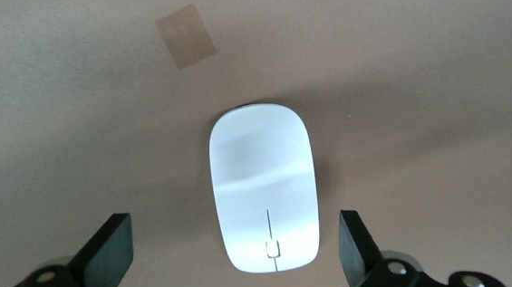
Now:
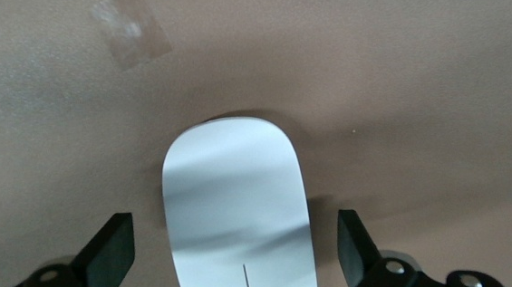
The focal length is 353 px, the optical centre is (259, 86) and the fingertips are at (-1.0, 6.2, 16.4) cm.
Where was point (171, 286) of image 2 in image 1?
[212, 215]
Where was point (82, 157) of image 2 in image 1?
[145, 131]
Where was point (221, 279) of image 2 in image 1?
[249, 217]
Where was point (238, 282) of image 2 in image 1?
[262, 219]
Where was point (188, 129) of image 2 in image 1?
[227, 111]
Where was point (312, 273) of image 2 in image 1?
[315, 207]
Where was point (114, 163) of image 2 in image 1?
[169, 136]
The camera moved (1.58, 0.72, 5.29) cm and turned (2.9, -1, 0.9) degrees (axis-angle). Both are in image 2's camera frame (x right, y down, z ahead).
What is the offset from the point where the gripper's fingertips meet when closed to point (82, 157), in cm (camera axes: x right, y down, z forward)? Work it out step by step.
Match in image 1: (145, 131)
Lens distortion: small
With the camera's turn undone = (145, 131) rotated by (-2.9, 1, -0.9) degrees = (152, 151)
Shift in x = 152 - 82 = 70 px
Pixels from centre = 152 - 259 = -107 px
Depth = (focal length · move right - pixels from centre · move ahead) / shift = (353 · 1.58 - (-107) · 5.29) / 70 = (557.74 - (-566.03)) / 70 = 1123.77 / 70 = 16.1 cm
Right of the camera = (x - centre x) · depth / focal length = (82 - 259) · 16.1 / 353 = -8.1 cm
Down from the camera = (y - centre y) · depth / focal length = (157 - 86) · 16.1 / 353 = 3.2 cm
From the fingertips = (right, down, depth) - fingertips = (-8.1, 3.2, 16.1) - (-1.0, 6.2, 16.4) = (-7.1, -3.0, -0.3) cm
Between the fingers? no
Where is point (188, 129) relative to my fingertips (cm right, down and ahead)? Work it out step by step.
Match in image 1: (227, 111)
Lens distortion: small
With the camera's turn undone = (227, 111) rotated by (-2.9, 1, -0.9) degrees = (234, 129)
Shift in x = 234 - 188 = 46 px
Pixels from centre = 234 - 259 = -25 px
Depth = (focal length · move right - pixels from centre · move ahead) / shift = (353 · 1.58 - (-25) · 5.29) / 46 = (557.74 - (-132.25)) / 46 = 689.99 / 46 = 15.0 cm
Right of the camera = (x - centre x) · depth / focal length = (188 - 259) · 15.0 / 353 = -3.0 cm
Down from the camera = (y - centre y) · depth / focal length = (129 - 86) · 15.0 / 353 = 1.8 cm
From the fingertips = (right, down, depth) - fingertips = (-3.0, 1.8, 15.0) - (-1.0, 6.2, 16.4) = (-2.0, -4.4, -1.4) cm
Between the fingers? no
